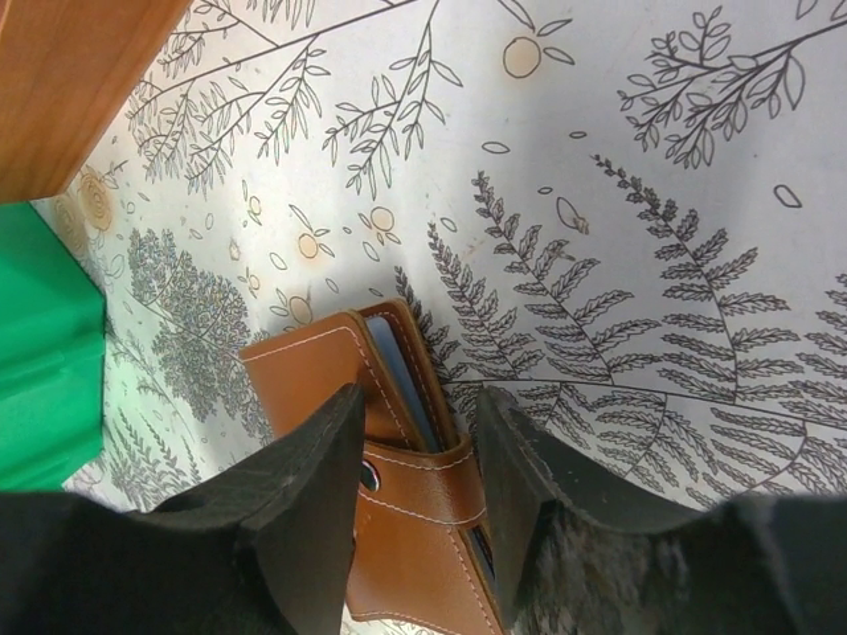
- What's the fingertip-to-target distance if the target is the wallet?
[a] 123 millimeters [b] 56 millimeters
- [b] 56 millimeters
